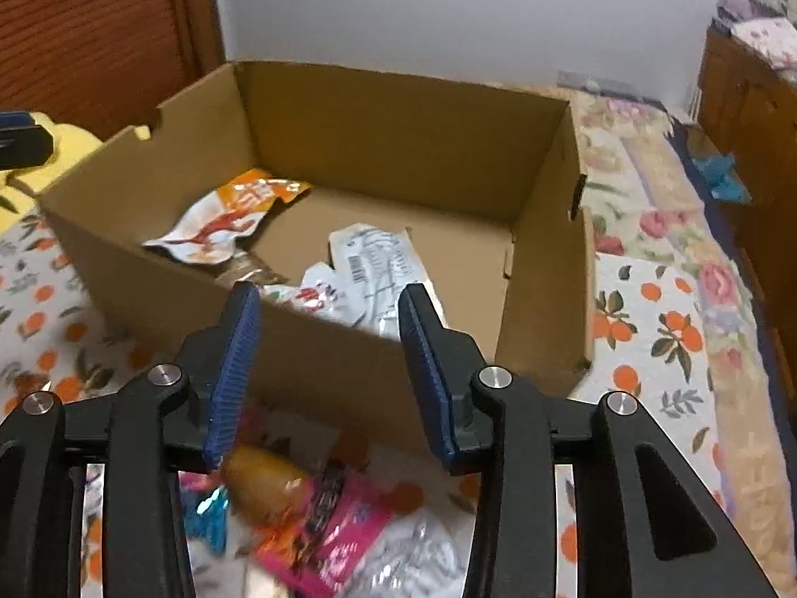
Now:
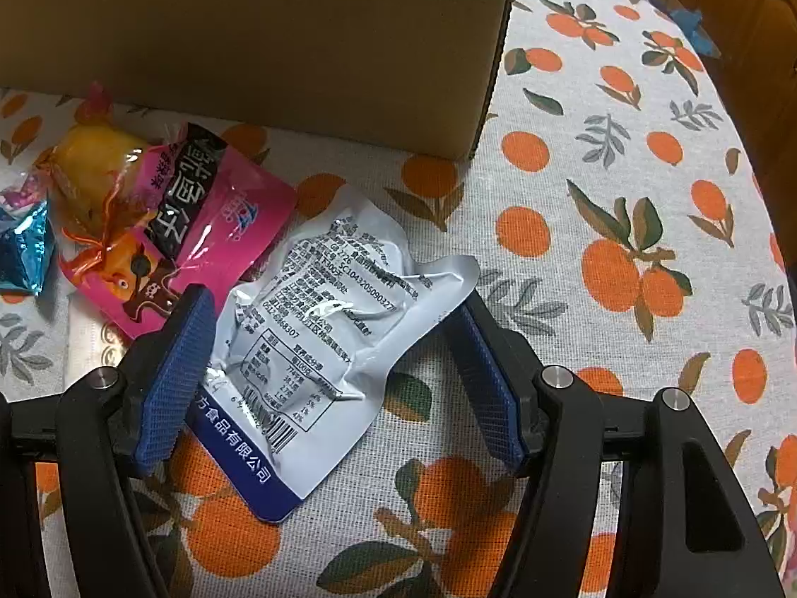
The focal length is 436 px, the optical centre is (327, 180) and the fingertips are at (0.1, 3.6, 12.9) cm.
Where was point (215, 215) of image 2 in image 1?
[343, 512]
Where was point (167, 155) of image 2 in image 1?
[316, 482]
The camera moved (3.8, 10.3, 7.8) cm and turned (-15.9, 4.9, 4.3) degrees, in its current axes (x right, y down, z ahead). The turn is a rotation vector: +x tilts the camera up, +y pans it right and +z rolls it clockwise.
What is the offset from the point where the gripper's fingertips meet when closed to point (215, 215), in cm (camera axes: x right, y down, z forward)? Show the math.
Same point in image 1: (343, 512)
Lens distortion: too large to triangulate
Estimated depth ≈ 13.7 cm
Right of the camera = (x − centre x) × depth ÷ focal length = (215 − 327) × 13.7 ÷ 436 = -3.5 cm
Down from the camera = (y − centre y) × depth ÷ focal length = (215 − 180) × 13.7 ÷ 436 = 1.1 cm
Offset = (right, down, depth) − fingertips = (-3.5, 1.1, 13.7) − (0.1, 3.6, 12.9) = (-3.6, -2.5, 0.8) cm
Would closing now pinch that exact spot? no
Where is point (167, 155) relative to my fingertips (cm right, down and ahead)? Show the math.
Same point in image 1: (316, 482)
Lens distortion: too large to triangulate
Estimated depth ≈ 13.5 cm
Right of the camera ≈ -5.2 cm
Down from the camera ≈ -0.8 cm
Offset = (right, down, depth) − fingertips = (-5.2, -0.8, 13.5) − (0.1, 3.6, 12.9) = (-5.3, -4.4, 0.6) cm
Would closing now pinch that exact spot? no
